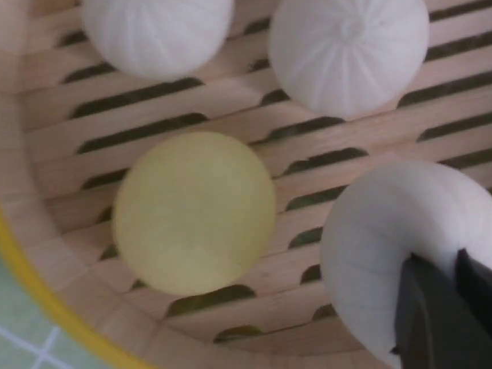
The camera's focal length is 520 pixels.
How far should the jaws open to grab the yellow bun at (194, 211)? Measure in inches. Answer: About 2.3in across.
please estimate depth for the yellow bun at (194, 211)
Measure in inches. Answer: About 6.6in.
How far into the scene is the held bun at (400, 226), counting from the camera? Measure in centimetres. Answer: I'd say 11.3cm.
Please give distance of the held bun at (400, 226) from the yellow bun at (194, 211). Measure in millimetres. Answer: Best guess: 73mm.
